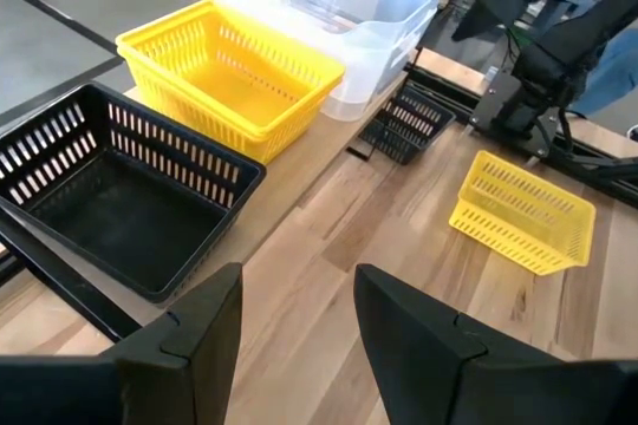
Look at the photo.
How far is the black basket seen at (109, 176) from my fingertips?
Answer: 241 millimetres
